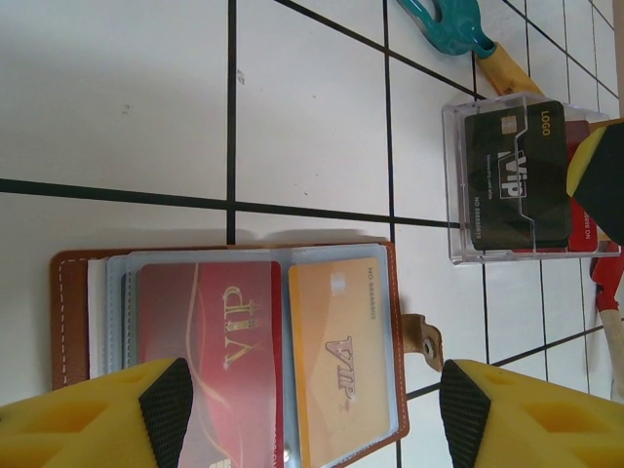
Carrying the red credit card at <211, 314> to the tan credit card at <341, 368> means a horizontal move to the right in the frame.
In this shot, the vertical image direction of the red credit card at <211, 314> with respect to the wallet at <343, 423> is up.
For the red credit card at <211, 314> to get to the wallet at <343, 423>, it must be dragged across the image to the right.
